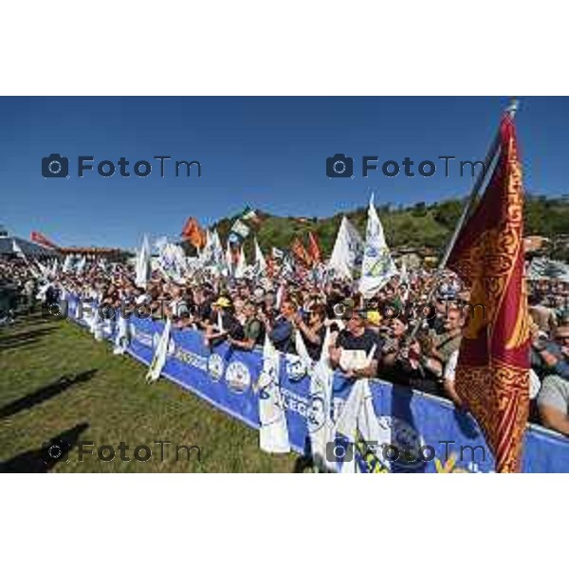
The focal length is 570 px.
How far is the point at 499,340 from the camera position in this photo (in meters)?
3.80

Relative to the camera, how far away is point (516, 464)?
376 centimetres

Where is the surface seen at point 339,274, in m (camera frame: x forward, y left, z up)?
(13.53, -1.31, 0.24)

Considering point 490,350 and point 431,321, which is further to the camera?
point 431,321

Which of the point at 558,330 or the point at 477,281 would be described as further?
the point at 558,330

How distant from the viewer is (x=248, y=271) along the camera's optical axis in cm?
1973

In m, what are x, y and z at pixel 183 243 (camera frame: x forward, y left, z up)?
(25.39, 4.48, 1.83)

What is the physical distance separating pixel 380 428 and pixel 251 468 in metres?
1.58

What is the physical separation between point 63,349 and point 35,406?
5.48 metres

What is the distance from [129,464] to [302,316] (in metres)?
3.47

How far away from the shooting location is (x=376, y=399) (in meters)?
5.64

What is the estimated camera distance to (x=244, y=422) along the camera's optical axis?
777 cm

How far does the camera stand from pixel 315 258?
17.8 metres

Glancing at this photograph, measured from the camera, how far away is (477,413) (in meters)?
4.05

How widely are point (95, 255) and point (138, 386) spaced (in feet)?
138

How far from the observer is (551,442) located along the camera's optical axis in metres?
4.22

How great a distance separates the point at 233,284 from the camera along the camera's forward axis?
15.9 m

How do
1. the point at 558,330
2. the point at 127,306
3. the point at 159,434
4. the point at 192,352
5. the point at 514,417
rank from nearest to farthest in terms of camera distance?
the point at 514,417, the point at 558,330, the point at 159,434, the point at 192,352, the point at 127,306

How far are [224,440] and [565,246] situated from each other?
2246 cm

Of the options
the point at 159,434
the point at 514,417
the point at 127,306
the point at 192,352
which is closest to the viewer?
the point at 514,417

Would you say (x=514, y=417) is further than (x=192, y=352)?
No

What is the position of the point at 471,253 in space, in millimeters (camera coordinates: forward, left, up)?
(4180, -1367, 225)

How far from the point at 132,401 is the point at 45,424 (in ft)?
4.71
